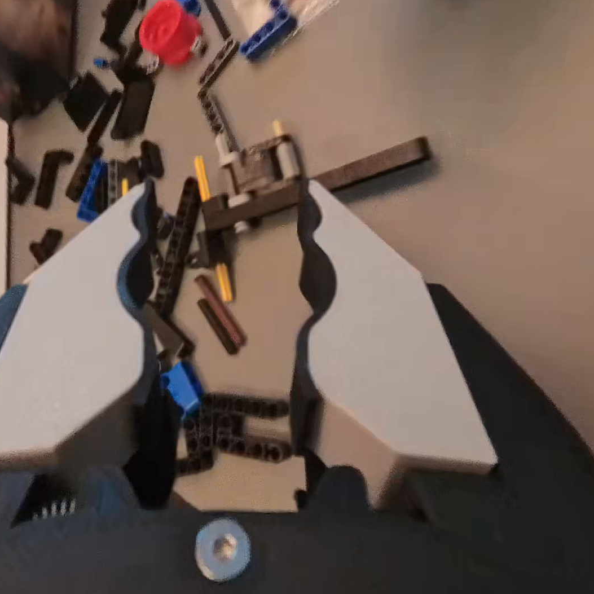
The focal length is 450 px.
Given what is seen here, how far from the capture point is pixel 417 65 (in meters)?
0.183

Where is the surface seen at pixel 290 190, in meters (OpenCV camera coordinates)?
(-0.005, -0.048, 0.189)

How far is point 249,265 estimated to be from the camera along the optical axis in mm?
210

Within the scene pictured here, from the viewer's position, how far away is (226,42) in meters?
0.222

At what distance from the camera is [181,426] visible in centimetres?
21.4

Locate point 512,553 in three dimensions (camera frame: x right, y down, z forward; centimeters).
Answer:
(2.3, 2.8, 6.2)

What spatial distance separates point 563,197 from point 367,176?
0.063 m

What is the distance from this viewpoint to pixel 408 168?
0.596 ft

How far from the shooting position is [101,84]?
272 millimetres

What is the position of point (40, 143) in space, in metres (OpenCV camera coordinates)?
(-0.190, -0.116, 0.295)

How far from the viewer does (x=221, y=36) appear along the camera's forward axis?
0.230m

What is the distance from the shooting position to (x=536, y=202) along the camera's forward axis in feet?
0.535

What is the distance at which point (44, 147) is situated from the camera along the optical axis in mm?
292

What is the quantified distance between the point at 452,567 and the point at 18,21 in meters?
0.342
